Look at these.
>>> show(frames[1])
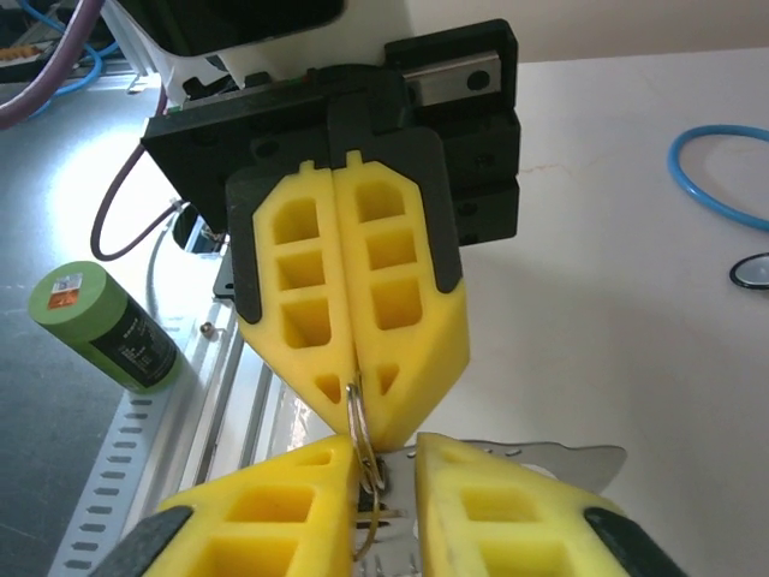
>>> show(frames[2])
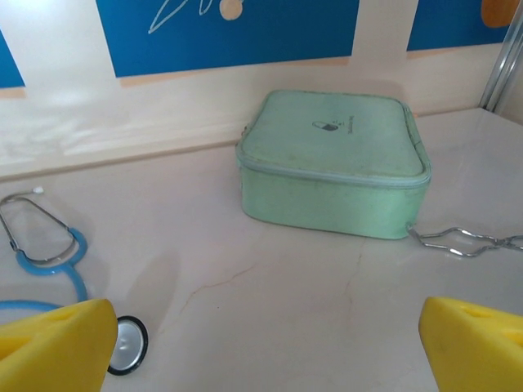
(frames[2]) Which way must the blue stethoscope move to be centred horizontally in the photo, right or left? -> Right.
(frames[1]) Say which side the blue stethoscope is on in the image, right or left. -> Right.
